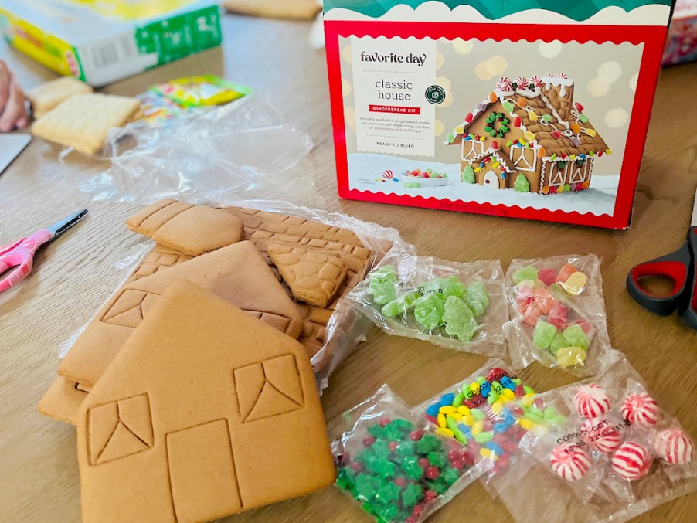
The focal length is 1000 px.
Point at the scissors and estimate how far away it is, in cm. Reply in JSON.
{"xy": [691, 273], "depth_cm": 71.3}
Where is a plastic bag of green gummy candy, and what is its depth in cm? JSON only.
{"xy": [397, 463], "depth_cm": 60.4}
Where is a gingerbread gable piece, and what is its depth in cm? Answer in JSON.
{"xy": [198, 422], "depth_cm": 58.2}
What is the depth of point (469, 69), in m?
0.727
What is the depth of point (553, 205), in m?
0.778
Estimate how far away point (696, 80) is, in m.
1.006
